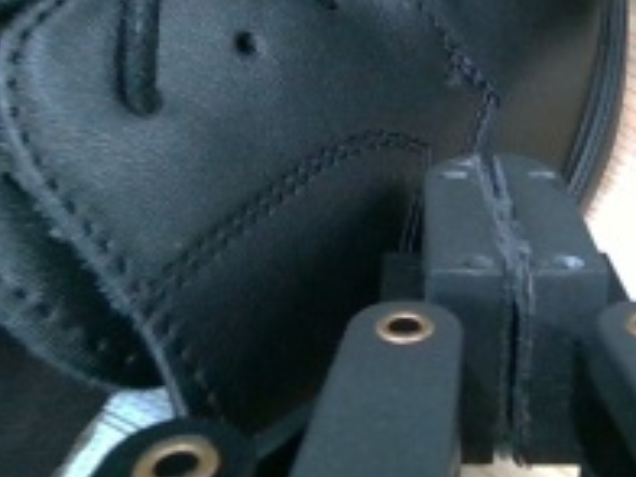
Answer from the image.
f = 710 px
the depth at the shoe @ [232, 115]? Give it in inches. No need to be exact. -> Roughly 3 in
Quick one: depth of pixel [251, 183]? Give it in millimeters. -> Roughly 84 mm
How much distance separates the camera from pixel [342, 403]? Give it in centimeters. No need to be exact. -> Roughly 6 cm
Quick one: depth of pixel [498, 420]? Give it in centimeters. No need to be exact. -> Roughly 8 cm
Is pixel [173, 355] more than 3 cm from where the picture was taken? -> Yep
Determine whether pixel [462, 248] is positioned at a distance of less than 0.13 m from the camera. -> Yep
